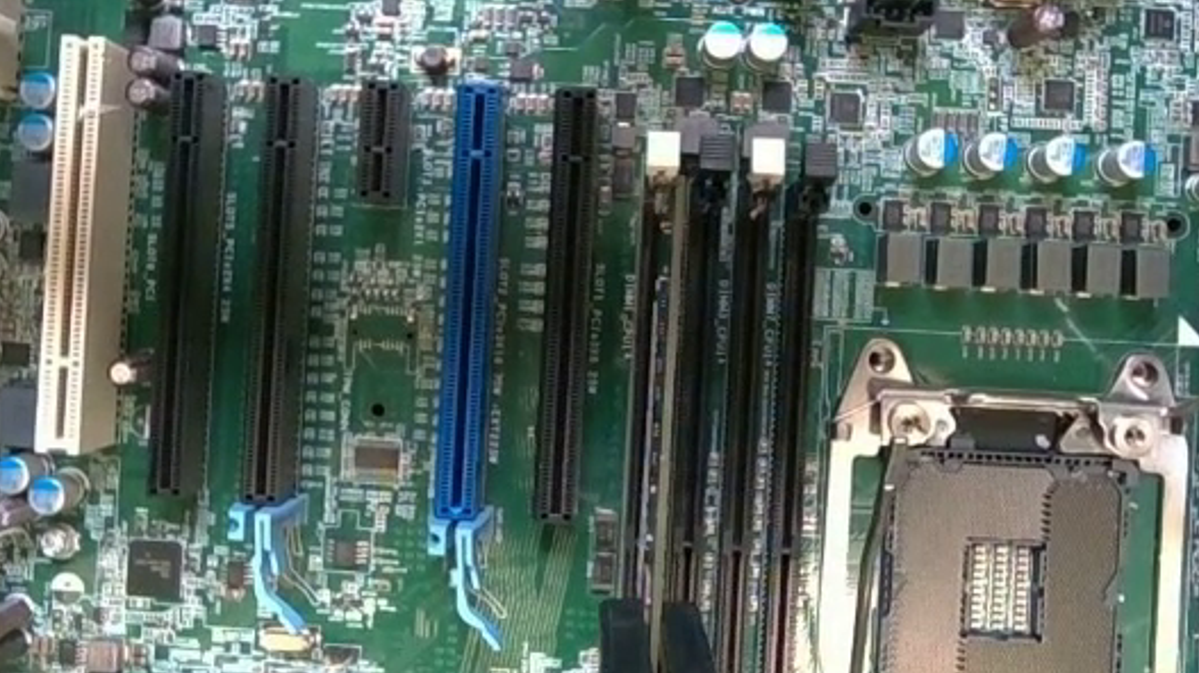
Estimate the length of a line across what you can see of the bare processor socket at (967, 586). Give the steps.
Physical size ~ 4.9 cm
Edges: (884, 580), (1113, 598)
Apparent size = sqrt((1113 - 884)**2 + (598 - 580)**2) = 230 px
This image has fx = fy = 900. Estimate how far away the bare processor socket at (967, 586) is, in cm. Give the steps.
Distance = focal length * physical size / apparent size = 900 * 4.9 / 230 = 19.2 cm
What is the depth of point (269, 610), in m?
0.20
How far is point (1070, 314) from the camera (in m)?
0.19
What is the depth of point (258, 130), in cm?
19.7
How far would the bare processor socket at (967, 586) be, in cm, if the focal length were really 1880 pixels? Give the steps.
Distance = focal length * physical size / apparent size = 1880 * 4.9 / 230 = 40.1 cm
